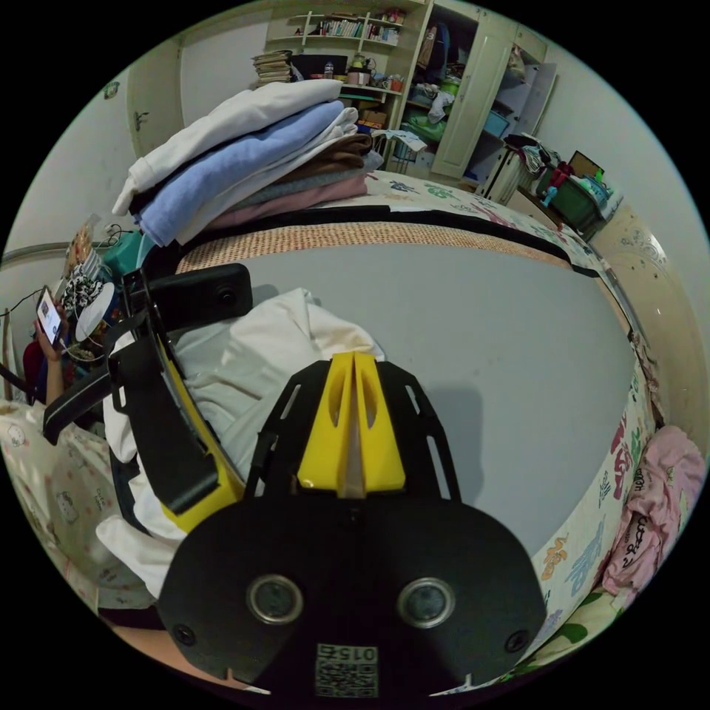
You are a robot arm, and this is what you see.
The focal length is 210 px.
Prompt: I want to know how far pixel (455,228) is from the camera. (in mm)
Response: 596 millimetres.

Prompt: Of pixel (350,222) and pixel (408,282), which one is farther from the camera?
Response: Pixel (350,222).

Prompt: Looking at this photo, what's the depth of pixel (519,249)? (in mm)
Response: 602 millimetres.

